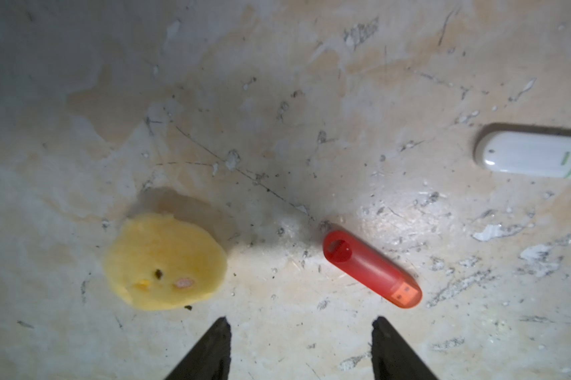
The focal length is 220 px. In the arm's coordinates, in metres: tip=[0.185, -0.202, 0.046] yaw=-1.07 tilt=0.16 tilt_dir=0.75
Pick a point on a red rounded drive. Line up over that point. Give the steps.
Red rounded drive: at (349, 253)
Spot straight below the gripper: (312, 270)
Error right in the image ≈ 0.020 m
Error up in the image ≈ 0.015 m
Image right, in the arm's axes = (cos(yaw), sin(yaw)) = (cos(-1.07), sin(-1.07)) = (0.480, -0.877)
Image up, in the arm's axes = (-sin(yaw), cos(yaw)) = (0.877, 0.480)
Move = error right × image right + error up × image up = 0.020 × (0.480, -0.877) + 0.015 × (0.877, 0.480) = (0.023, -0.010) m
Goal = tip + move = (0.185, -0.202) + (0.023, -0.010) = (0.208, -0.212) m
Length of the move = √(0.023² + (-0.010)²) = 0.025 m
Already lined up (within 0.02 m)? 0.025 ≥ 0.02, so no
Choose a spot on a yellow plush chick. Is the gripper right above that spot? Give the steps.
Yellow plush chick: at (165, 265)
Spot straight below the gripper: (312, 270)
Error right in the image ≈ -0.066 m
Error up in the image ≈ 0.019 m
Image right, in the arm's axes = (cos(yaw), sin(yaw)) = (cos(-1.07), sin(-1.07)) = (0.480, -0.877)
Image up, in the arm's axes = (-sin(yaw), cos(yaw)) = (0.877, 0.480)
Move = error right × image right + error up × image up = -0.066 × (0.480, -0.877) + 0.019 × (0.877, 0.480) = (-0.015, 0.067) m
Goal = tip + move = (0.185, -0.202) + (-0.015, 0.067) = (0.170, -0.135) m
Length of the move = √((-0.015)² + 0.067²) = 0.069 m
Lined up (within 0.02 m)? 0.069 ≥ 0.02, so no
